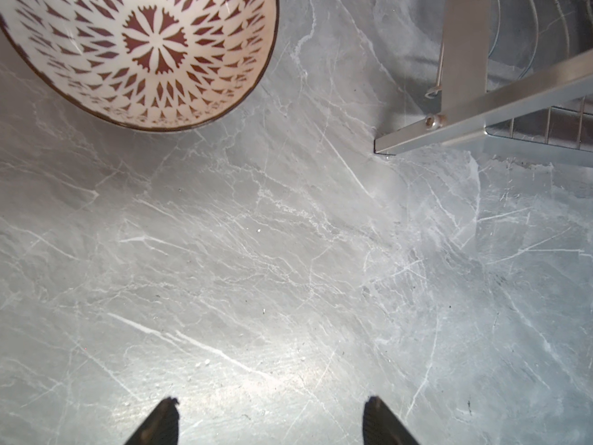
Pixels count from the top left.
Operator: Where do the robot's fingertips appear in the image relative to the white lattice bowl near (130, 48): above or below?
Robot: below
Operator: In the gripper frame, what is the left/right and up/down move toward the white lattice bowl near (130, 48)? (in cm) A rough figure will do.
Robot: left 8 cm, up 10 cm
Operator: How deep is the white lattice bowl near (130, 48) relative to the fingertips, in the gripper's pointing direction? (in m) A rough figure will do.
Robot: approximately 0.13 m
